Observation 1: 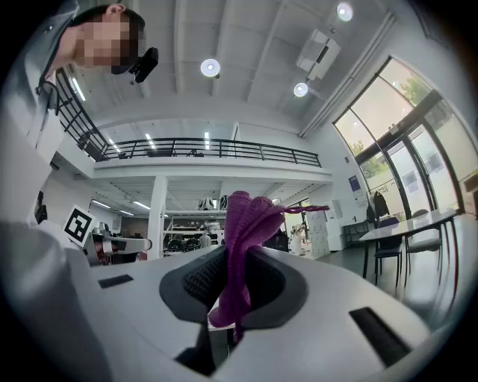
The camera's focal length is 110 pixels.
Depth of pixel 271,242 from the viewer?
Approx. 1.56 m.
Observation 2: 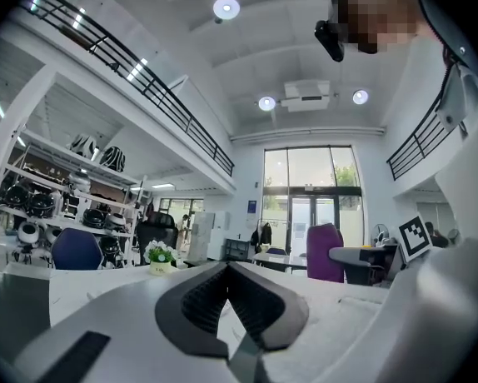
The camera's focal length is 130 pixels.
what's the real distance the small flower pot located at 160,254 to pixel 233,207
Approx. 3.92 m.
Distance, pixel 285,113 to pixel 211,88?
Approx. 2.88 m.
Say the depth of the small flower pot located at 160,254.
Approx. 0.54 m.
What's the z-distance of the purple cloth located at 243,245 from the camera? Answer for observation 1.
Approx. 0.09 m.
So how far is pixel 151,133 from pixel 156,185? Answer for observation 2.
Approx. 2.89 m.
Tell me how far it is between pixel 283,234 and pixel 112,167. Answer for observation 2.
Approx. 4.50 m.
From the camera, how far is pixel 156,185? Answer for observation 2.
Approx. 4.02 m.
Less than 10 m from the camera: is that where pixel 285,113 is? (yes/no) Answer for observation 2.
Yes.
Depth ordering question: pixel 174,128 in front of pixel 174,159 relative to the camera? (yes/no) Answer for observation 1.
No.
